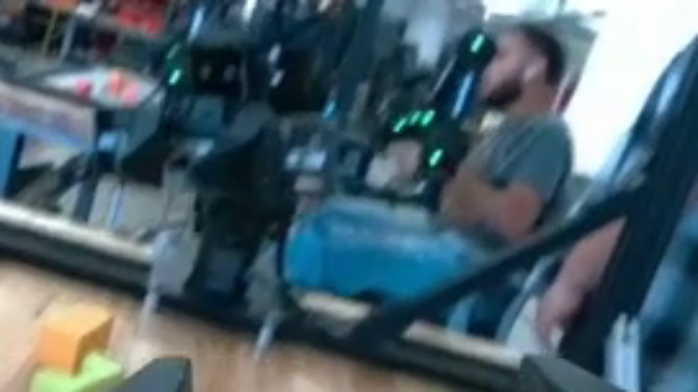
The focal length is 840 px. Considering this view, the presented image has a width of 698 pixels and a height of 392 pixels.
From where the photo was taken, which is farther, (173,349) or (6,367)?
(173,349)

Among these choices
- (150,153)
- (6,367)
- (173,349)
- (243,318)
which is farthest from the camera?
(243,318)

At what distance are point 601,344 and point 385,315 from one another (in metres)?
0.203

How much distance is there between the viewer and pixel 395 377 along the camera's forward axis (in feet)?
2.520

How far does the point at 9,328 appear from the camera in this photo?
1.960ft

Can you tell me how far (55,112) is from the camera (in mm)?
1698

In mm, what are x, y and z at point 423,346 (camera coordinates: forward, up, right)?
(818, -149, 72)

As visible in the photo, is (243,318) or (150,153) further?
(243,318)

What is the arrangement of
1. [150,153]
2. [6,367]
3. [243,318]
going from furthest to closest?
[243,318] > [150,153] > [6,367]

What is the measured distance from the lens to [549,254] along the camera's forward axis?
2.523 ft

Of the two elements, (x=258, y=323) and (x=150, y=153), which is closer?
(x=150, y=153)

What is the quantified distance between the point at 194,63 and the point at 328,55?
0.098 m

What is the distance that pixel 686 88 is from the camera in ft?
2.494

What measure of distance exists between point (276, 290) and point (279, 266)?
0.024m

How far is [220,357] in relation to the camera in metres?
0.681

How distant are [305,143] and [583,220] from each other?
29.1 cm

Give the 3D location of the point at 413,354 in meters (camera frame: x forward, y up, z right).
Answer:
(0.795, -0.152, 0.060)

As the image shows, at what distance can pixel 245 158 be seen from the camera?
0.618 meters

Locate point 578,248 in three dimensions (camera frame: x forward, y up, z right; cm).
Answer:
(84.5, -5.4, 22.6)

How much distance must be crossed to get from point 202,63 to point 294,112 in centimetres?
7.7

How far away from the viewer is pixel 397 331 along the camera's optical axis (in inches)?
31.57

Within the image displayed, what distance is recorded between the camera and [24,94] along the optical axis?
1717 mm

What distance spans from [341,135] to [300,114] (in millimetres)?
35
